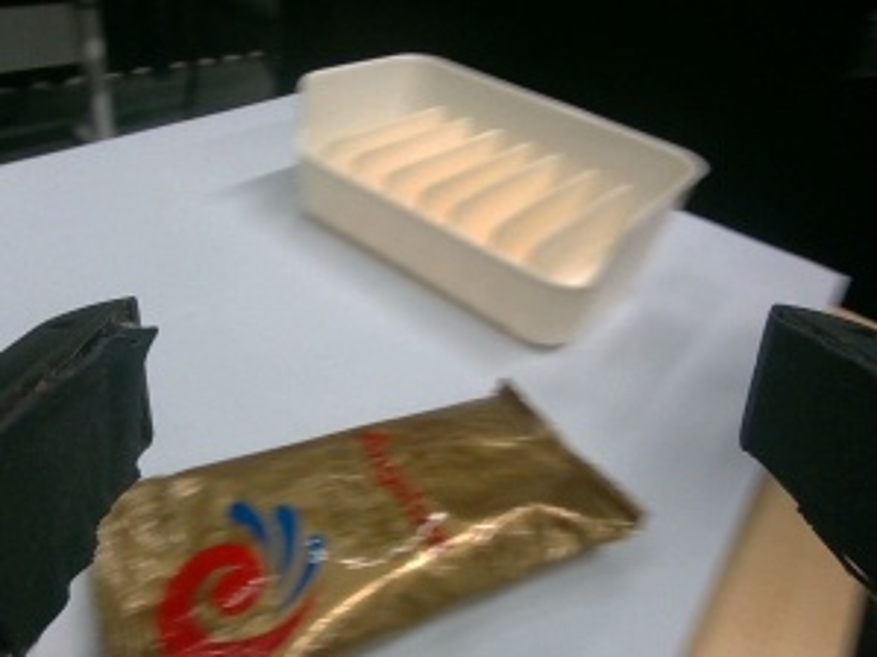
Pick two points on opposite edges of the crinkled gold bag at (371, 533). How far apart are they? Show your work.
True size ≈ 19.0 cm
Endpoints: (101, 603), (596, 475)
Size in pixels = √((596 − 101)² + (603 − 475)²) = 511 px
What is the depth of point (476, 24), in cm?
115.5
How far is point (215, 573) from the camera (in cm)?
20.7
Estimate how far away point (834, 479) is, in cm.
7.9
